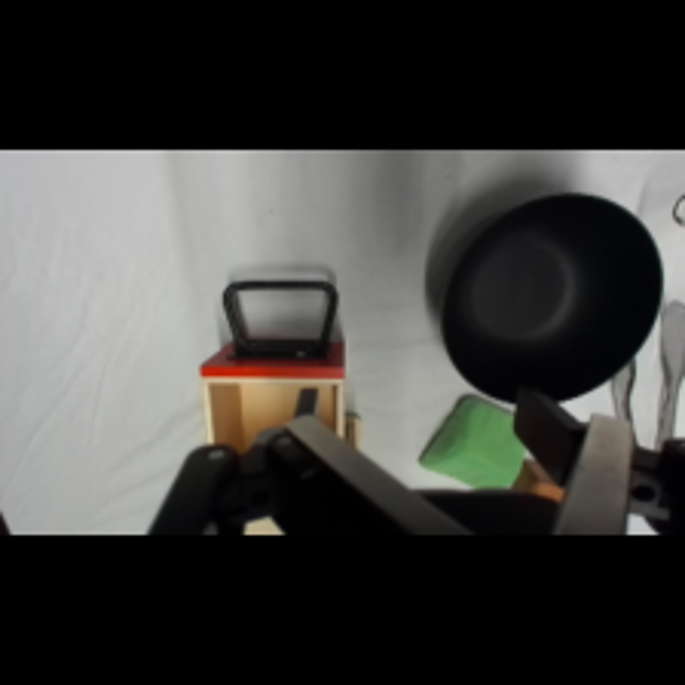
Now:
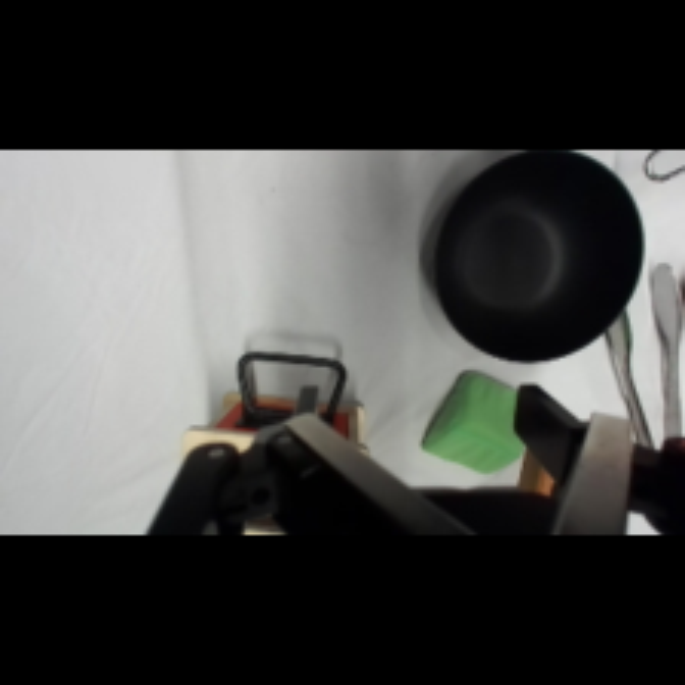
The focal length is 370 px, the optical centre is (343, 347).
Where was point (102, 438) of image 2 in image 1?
[108, 449]
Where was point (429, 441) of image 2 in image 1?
[426, 460]
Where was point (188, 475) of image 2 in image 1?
on the gripper
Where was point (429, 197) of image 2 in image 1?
[441, 221]
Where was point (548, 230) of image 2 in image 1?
[565, 261]
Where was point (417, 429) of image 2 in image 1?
[415, 446]
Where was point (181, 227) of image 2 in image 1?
[175, 248]
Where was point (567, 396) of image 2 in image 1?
hidden
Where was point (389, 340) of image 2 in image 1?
[392, 365]
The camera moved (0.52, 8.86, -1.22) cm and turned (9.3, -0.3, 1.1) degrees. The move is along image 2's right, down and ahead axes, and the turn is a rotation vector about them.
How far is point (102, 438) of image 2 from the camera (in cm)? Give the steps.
In image 1: (108, 449)
Lens distortion: small
Without the rotation = (108, 449) rotated by (-9.3, 0.3, -1.1) degrees = (99, 522)
Disparity in y = 522 - 438 = 84 px
Pixels from centre = 522 - 347 = 175 px
Depth = (focal length × move down - pixels from centre × move ahead) / disparity = (370 × 8.86 - 175 × (-1.22)) / 84 = (3278.2 - (-213.5)) / 84 = 3491.7 / 84 = 41.6 cm
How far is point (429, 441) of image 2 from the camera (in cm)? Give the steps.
In image 1: (426, 460)
Lens distortion: small
Without the rotation = (426, 460) rotated by (-9.3, 0.3, -1.1) degrees = (437, 528)
Disparity in y = 528 - 441 = 87 px
Pixels from centre = 528 - 347 = 181 px
Depth = (focal length × move down - pixels from centre × move ahead) / disparity = (370 × 8.86 - 181 × (-1.22)) / 87 = (3278.2 - (-220.82)) / 87 = 3499.02 / 87 = 40.2 cm
